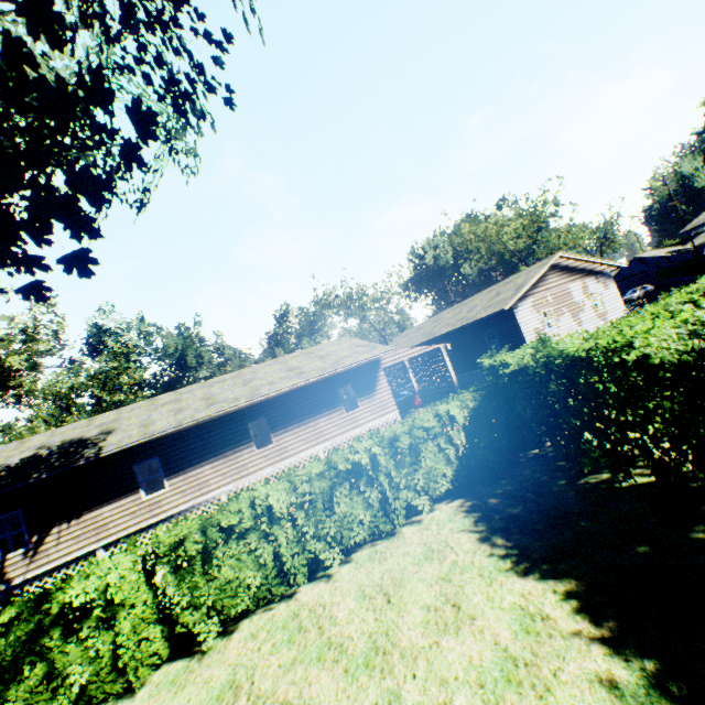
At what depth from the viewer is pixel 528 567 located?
563cm

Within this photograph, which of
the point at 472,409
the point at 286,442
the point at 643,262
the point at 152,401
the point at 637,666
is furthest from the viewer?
the point at 643,262

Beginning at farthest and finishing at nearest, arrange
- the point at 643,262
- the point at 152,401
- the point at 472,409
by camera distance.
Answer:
the point at 643,262, the point at 152,401, the point at 472,409

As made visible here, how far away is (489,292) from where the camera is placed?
27391 millimetres

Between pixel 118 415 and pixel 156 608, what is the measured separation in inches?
576

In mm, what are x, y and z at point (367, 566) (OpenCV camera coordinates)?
(312, 4494, 7395)

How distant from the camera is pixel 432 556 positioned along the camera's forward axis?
6887 mm

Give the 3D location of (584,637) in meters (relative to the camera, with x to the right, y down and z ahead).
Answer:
(2.74, 3.36, 4.16)

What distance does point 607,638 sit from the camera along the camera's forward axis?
13.3 ft

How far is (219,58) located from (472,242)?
7469cm

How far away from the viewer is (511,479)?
889 centimetres

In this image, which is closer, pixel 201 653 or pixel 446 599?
pixel 446 599

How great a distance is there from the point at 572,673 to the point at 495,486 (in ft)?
17.0

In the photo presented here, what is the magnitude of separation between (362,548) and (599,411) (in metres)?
5.86

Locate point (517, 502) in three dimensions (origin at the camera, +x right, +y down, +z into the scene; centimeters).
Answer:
(360, 328, 770)

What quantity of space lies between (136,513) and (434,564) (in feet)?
46.4

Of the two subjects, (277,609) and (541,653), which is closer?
(541,653)

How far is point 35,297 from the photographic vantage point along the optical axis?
7.30 meters

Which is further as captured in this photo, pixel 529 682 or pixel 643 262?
pixel 643 262

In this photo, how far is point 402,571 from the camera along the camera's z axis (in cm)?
679

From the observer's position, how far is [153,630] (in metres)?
6.46

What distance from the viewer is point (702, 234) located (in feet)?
168

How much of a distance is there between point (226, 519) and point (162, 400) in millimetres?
15196
